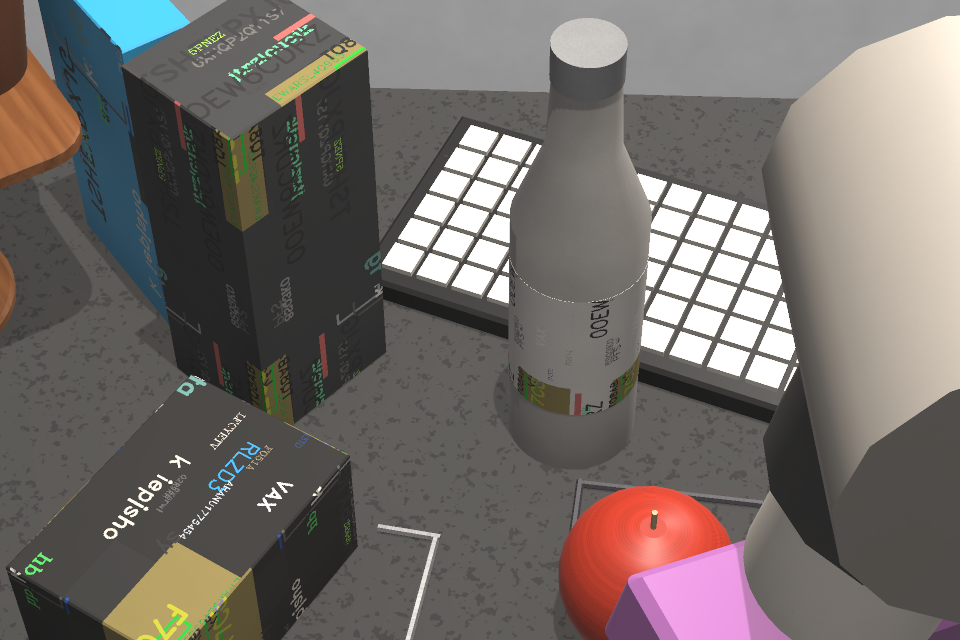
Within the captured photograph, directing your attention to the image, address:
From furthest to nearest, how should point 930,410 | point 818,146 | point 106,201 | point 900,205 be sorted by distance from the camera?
point 106,201 > point 818,146 > point 900,205 > point 930,410

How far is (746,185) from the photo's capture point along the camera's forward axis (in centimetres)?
102.5

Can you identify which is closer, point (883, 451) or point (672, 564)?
point (883, 451)

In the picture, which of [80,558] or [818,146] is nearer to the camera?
[818,146]

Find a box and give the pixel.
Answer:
[262, 201]

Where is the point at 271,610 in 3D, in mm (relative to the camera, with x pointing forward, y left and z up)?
(815, 88, -122)

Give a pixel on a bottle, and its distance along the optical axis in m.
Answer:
[578, 263], 0.796 m

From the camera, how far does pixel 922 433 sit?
43.1cm

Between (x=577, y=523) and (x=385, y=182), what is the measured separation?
281mm

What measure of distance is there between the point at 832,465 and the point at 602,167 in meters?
0.338

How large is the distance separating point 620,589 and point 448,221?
0.270m

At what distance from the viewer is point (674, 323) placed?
937 millimetres

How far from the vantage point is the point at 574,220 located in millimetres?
787

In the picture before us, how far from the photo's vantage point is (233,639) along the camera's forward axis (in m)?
0.794

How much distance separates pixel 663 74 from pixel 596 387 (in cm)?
71.4

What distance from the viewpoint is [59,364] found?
0.943m

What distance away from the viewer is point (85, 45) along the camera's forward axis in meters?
0.865

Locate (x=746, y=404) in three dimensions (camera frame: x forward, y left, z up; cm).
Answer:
(91.1, -12.6, -4.0)

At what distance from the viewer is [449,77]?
1.540 meters
